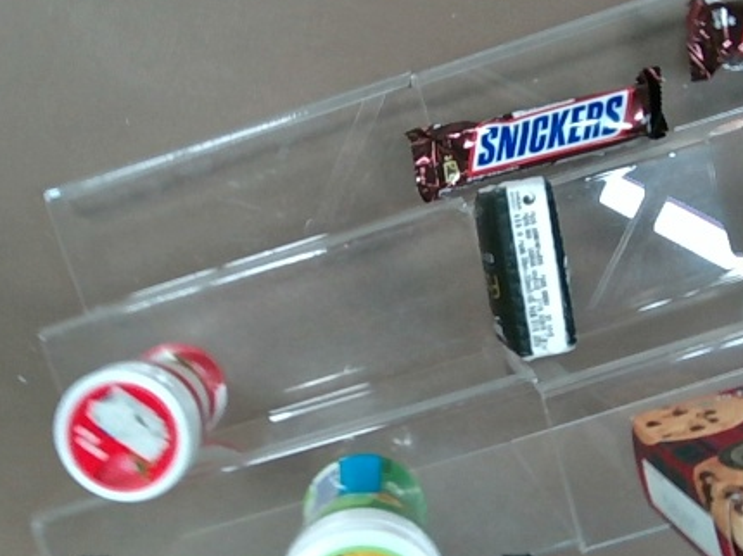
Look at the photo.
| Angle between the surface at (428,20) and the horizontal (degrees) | 0 |
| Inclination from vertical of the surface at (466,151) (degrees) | 70 |
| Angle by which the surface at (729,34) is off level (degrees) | 32 |
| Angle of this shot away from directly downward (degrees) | 2 |
